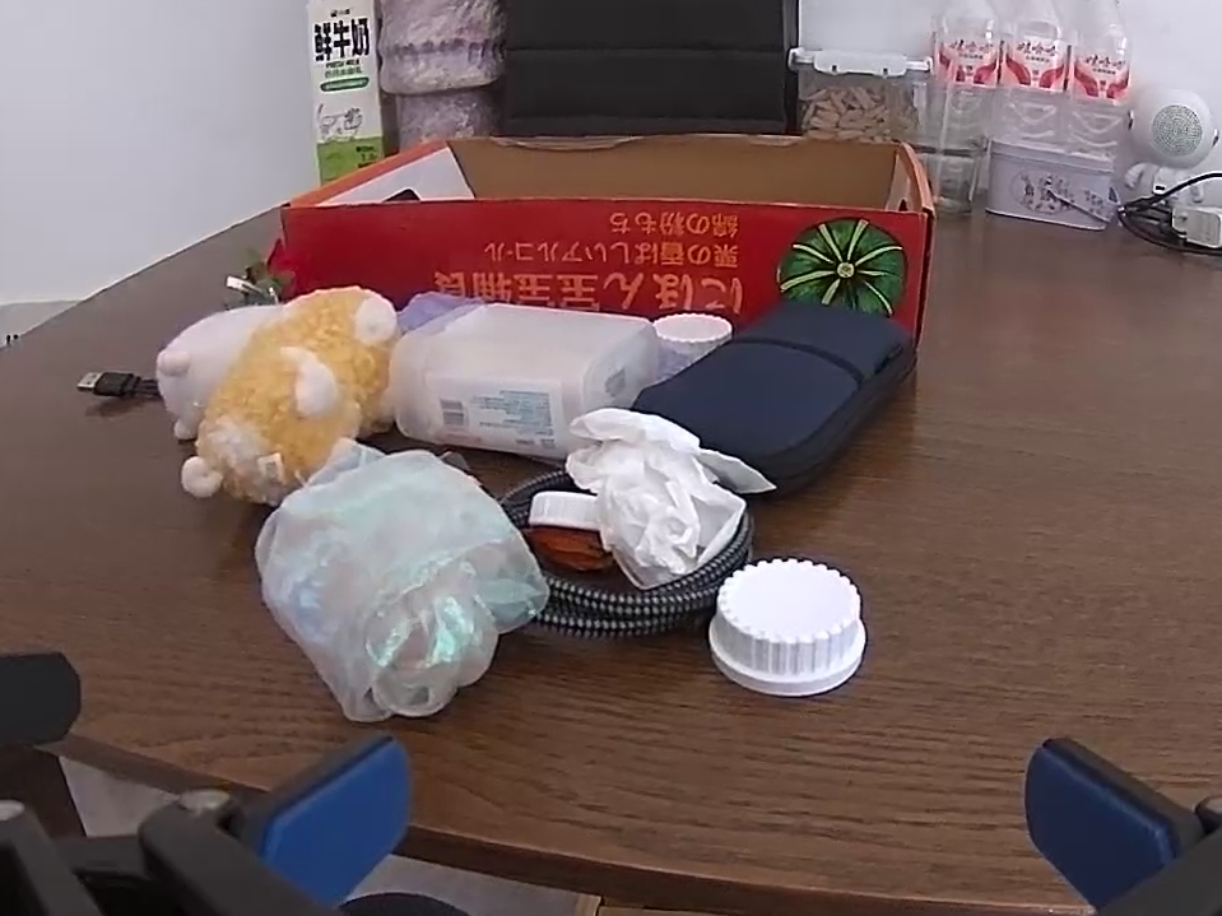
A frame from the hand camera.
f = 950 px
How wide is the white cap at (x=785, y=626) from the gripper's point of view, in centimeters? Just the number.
4.0
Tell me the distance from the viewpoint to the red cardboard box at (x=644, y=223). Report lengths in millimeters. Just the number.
426
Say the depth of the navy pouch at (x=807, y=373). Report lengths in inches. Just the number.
13.8
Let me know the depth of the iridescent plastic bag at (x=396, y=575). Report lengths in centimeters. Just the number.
20.8
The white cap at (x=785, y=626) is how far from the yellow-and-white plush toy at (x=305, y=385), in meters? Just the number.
0.183
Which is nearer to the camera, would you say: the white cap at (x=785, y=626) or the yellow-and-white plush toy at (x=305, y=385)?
white cap
